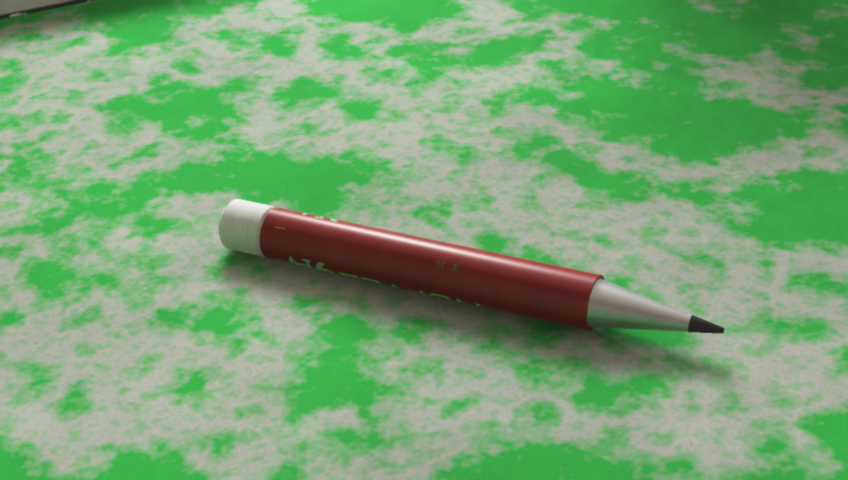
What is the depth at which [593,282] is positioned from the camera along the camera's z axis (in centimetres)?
31.1

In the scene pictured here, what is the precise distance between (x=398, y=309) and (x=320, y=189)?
67 millimetres

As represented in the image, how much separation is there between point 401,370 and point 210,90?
0.173 m

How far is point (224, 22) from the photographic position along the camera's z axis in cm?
49.8

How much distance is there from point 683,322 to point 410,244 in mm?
70

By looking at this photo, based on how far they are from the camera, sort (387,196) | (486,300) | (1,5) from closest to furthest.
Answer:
(486,300) → (387,196) → (1,5)

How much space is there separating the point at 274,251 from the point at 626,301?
0.308 ft

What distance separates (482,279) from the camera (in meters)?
0.320

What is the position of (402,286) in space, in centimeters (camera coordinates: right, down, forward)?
(-0.5, 1.2, 33.2)

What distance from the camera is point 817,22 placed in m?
0.469

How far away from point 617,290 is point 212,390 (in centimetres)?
9.7

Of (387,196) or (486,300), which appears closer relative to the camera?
(486,300)

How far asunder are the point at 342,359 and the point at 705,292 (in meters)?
0.091

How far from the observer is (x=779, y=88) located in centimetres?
42.5

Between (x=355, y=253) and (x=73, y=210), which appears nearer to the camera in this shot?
(x=355, y=253)

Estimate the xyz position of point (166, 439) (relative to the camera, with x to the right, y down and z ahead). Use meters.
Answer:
(-0.056, 0.044, 0.291)

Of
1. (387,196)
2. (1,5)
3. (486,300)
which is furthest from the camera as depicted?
(1,5)

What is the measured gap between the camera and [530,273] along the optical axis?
316 mm

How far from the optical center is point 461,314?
326 mm

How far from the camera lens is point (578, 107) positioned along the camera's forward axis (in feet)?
1.382

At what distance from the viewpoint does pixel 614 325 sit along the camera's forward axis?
31.1 centimetres

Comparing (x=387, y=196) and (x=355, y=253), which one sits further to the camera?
(x=387, y=196)

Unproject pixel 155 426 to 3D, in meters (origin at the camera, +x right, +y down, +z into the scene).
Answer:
(-0.060, 0.041, 0.295)
